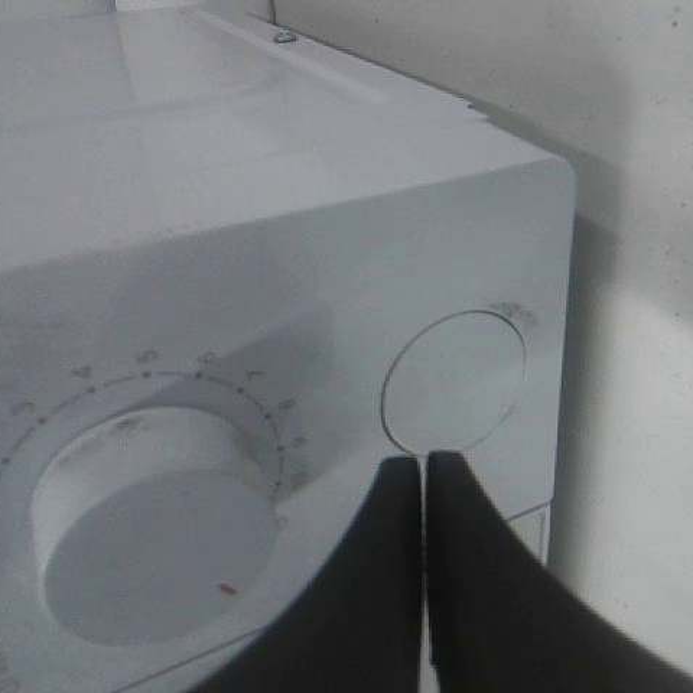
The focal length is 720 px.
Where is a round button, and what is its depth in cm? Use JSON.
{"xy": [455, 378], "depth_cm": 14.9}
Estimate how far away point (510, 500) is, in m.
0.176
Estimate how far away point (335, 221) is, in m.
0.124
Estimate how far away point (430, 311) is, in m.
0.139
